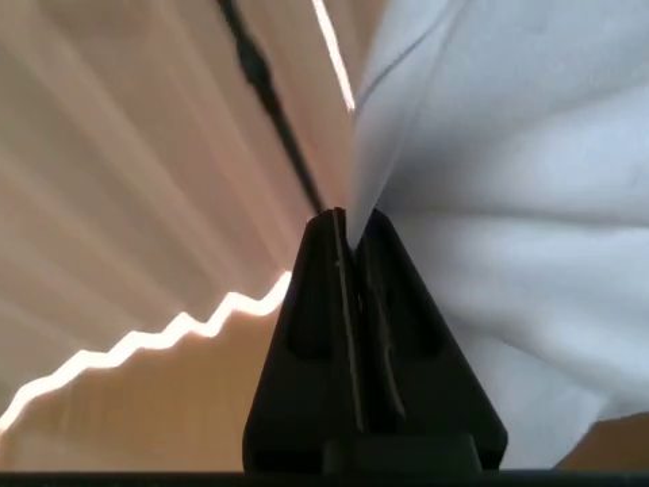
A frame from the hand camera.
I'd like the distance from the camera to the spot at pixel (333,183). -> ~102.2 centimetres
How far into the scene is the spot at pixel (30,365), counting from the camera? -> ~121.1 centimetres
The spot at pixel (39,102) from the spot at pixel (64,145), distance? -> ~8.8 centimetres
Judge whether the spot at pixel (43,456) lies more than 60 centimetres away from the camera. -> yes
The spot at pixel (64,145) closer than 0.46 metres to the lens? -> no
